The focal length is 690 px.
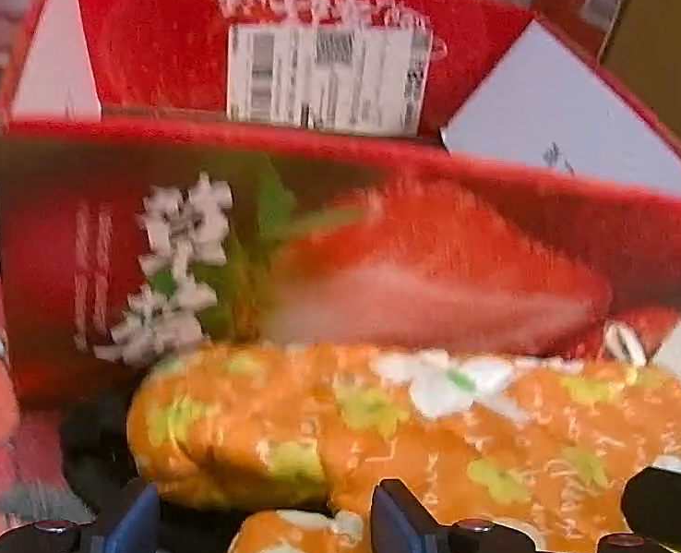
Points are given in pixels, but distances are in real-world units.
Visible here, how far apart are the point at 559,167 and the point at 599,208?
136mm

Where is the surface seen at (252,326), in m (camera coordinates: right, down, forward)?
(-0.031, 0.017, 0.240)

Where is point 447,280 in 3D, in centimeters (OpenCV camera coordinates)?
(3.8, 0.1, 24.5)

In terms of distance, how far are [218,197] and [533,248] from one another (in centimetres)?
11.6

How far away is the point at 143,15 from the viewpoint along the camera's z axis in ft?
1.179

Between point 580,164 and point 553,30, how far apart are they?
0.107 metres

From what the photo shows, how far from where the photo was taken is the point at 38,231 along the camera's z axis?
193 mm

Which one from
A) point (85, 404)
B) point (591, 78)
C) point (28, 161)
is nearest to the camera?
point (28, 161)

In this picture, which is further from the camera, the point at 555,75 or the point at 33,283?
the point at 555,75

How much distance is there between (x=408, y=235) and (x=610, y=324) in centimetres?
11.9

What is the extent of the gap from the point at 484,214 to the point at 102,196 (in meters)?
0.123

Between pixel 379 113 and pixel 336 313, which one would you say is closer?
pixel 336 313

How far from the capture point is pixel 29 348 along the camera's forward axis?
225mm

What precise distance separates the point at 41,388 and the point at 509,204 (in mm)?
182

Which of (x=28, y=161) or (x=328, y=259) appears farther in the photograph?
(x=328, y=259)

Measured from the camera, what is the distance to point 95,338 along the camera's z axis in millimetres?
228

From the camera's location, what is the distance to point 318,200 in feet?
0.688

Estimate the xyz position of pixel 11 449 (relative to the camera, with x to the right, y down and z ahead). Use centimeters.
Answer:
(-12.1, 6.3, 22.9)

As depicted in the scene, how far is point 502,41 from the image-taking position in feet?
1.393

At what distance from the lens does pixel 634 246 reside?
0.257 meters

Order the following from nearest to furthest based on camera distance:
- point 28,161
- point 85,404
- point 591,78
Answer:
point 28,161 → point 85,404 → point 591,78

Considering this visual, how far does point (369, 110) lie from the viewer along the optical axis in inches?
17.04

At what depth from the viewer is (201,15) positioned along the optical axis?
0.369 m
